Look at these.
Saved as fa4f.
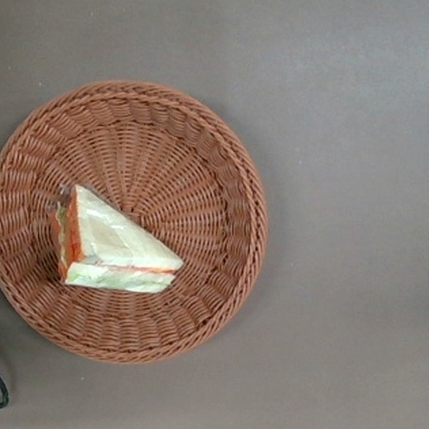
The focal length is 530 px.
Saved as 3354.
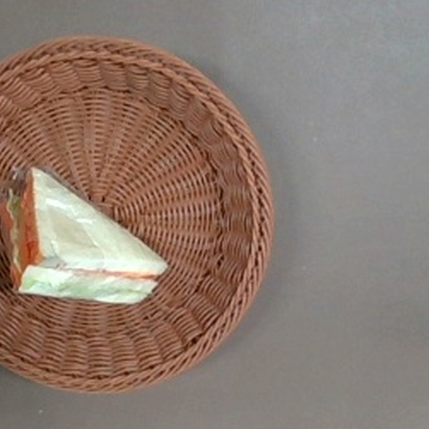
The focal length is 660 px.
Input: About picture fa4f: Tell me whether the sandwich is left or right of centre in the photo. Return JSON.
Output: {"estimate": "left"}
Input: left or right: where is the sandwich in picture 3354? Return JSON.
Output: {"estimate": "left"}
